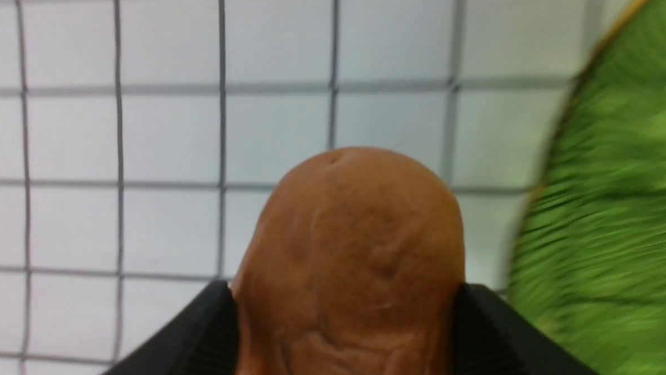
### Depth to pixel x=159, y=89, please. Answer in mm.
~207 millimeters.

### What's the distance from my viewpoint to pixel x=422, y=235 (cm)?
~10 centimeters.

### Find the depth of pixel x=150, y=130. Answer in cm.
~21 centimeters.

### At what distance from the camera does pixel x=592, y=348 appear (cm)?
~19 centimeters.

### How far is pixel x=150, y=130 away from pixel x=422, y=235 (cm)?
~14 centimeters.

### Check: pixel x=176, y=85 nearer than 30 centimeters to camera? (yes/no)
Yes.

